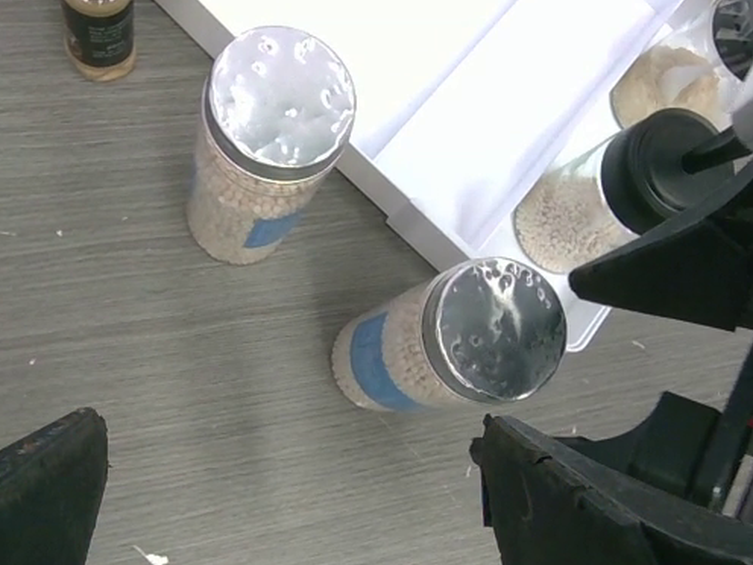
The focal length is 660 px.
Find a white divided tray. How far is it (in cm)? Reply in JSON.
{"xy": [489, 61], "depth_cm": 43.2}
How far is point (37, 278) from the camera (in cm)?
35.8
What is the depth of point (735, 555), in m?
0.066
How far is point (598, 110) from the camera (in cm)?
44.7
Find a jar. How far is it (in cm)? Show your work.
Position in the image: (278, 101)
Edges: (197, 136), (339, 157)
Apparent span = sqrt((339 - 197)**2 + (157 - 136)**2) = 144 px
True span ~ 5.5 cm
Depth = focal length * true span / apparent span = 660 * 5.5 / 144 = 25.2 cm
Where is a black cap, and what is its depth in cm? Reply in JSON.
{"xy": [655, 190], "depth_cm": 31.9}
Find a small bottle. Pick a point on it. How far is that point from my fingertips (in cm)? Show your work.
Where the fingertips would meet: pixel (292, 426), depth ~ 14.9 cm
Small bottle: pixel (113, 20), depth ~ 32.1 cm
Forward = object depth - fingertip depth = 32.1 - 14.9 = 17.2 cm
Right of the fingertips ~ -9.1 cm
Down from the fingertips ~ -17.9 cm
Distance = sqrt(forward**2 + right**2 + down**2) = sqrt(17.2**2 + (-9.1)**2 + (-17.9)**2) = 26.4 cm
